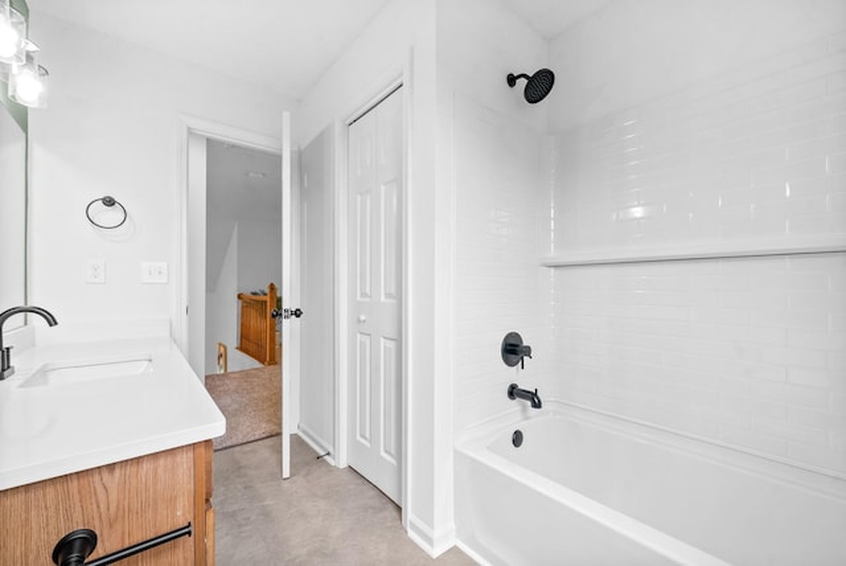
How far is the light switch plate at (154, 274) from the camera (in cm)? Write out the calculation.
Endpoints: (141, 272), (168, 272)
True span ≈ 15.4 cm
Apparent span = 168 − 141 = 27 px
Focal length ≈ 370 px
Distance = focal length × true span ÷ apparent span = 370 × 15.4 ÷ 27 = 211.0 cm
